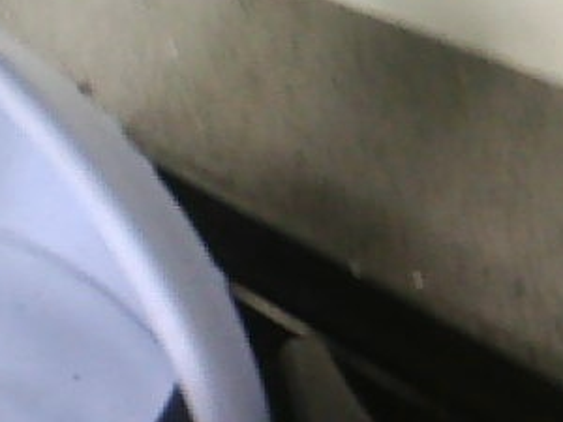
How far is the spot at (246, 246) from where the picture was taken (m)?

It's roughly 0.370 m from the lens.

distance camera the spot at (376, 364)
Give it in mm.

It's roughly 336 mm from the lens.

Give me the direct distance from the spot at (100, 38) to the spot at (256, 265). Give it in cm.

It comes to 15.4 cm.

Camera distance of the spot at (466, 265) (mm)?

Depth: 348 mm.

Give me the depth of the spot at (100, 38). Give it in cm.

Somewhere near 44.5 cm.

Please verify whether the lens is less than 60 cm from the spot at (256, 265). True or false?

true

